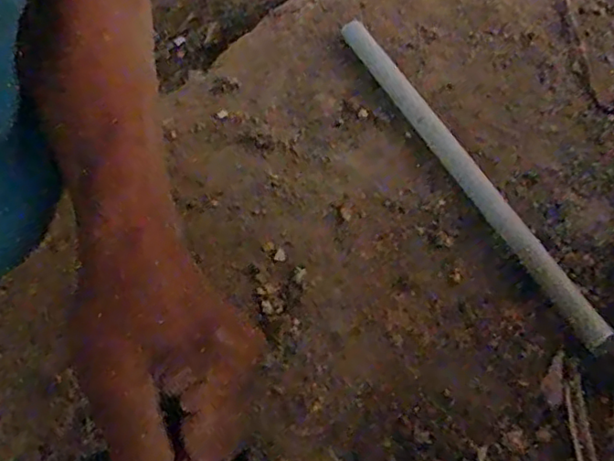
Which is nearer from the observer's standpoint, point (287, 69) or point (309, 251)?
point (309, 251)

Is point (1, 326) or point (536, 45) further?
point (536, 45)

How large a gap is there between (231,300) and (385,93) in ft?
0.609

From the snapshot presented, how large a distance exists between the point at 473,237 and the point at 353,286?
8.9 cm

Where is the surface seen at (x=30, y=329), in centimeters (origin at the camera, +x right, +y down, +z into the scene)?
(-16.6, 5.9, 35.9)

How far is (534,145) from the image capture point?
0.418 m

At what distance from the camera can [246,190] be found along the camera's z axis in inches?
15.70

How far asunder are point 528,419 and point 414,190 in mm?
159

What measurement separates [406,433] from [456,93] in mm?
243

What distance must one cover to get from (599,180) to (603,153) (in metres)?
0.026

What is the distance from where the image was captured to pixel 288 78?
1.421ft

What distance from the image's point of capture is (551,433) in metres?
0.346

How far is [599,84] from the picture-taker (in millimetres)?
437

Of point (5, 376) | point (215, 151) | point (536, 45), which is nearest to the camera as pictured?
point (5, 376)

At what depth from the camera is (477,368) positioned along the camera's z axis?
1.183 feet

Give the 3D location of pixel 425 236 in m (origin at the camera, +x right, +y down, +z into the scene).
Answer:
(0.080, 0.004, 0.389)

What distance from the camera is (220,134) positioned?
1.347ft

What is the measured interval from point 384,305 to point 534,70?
0.225 m

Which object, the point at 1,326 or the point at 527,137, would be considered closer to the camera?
the point at 1,326

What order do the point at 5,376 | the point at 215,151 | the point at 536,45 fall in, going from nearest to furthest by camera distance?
the point at 5,376 → the point at 215,151 → the point at 536,45

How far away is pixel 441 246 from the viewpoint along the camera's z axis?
0.387 meters

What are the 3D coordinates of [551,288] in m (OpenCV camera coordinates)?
(0.156, 0.037, 0.370)

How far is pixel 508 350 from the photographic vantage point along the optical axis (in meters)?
0.363
